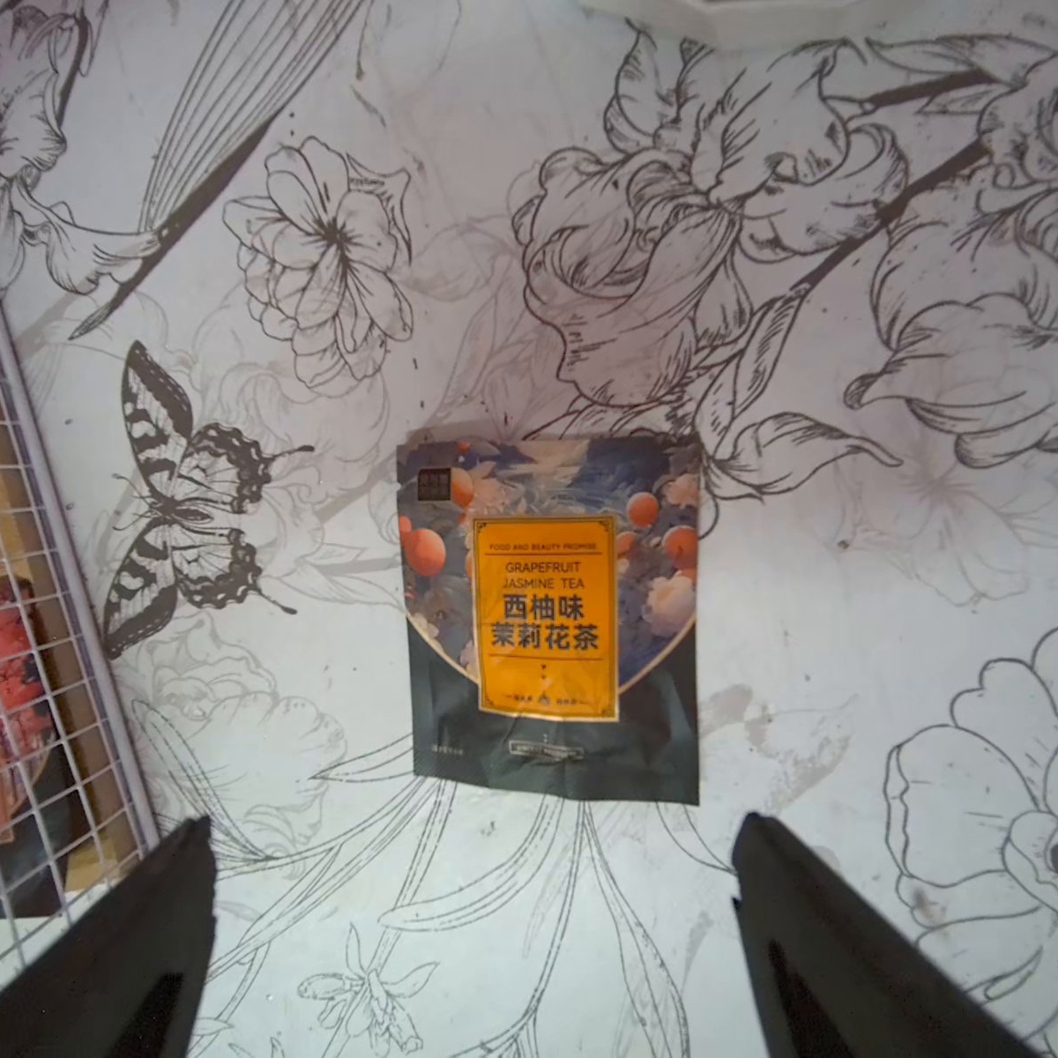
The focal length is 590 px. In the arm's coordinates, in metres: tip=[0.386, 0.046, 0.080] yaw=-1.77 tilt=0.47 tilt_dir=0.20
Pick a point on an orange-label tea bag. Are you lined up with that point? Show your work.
Orange-label tea bag: pixel (545, 578)
Spot straight below the gripper: (525, 712)
Gap right in the image: about 0.005 m
Gap up in the image: about 0.035 m
Image right, in the arm's axes = (cos(yaw), sin(yaw)) = (cos(-1.77), sin(-1.77)) = (-0.198, -0.980)
Image up, in the arm's axes = (-sin(yaw), cos(yaw)) = (0.980, -0.198)
Move = gap right * image right + gap up * image up = 0.005 * (-0.198, -0.980) + 0.035 * (0.980, -0.198) = (0.033, -0.012) m
New position = tip + move = (0.386, 0.046) + (0.033, -0.012) = (0.419, 0.034) m
Length of the move = sqrt(0.033^2 + (-0.012)^2) = 0.035 m
Lined up (within 0.02 m)? 0.035 >= 0.02, so no
